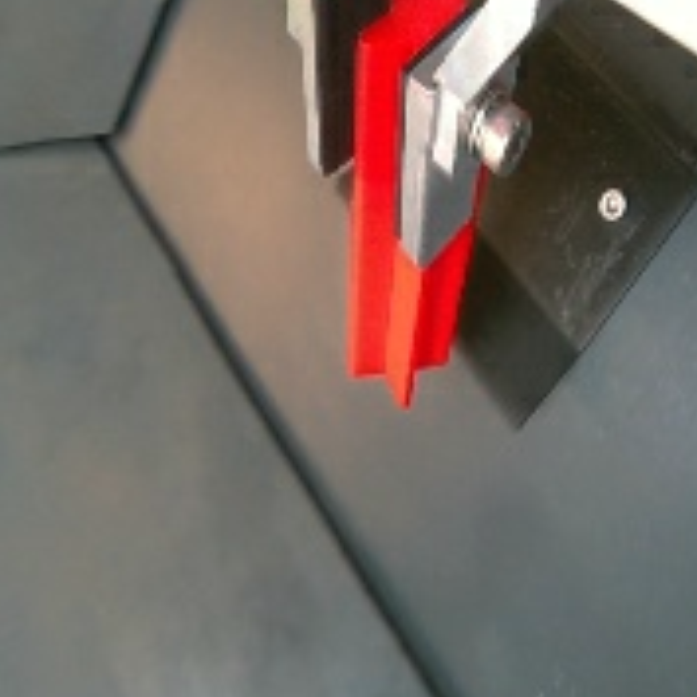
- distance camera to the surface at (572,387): 27.7 centimeters.
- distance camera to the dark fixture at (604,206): 25.1 centimeters.
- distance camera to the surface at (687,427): 25.4 centimeters.
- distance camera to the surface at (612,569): 27.6 centimeters.
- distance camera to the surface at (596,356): 27.1 centimeters.
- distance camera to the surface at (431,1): 13.6 centimeters.
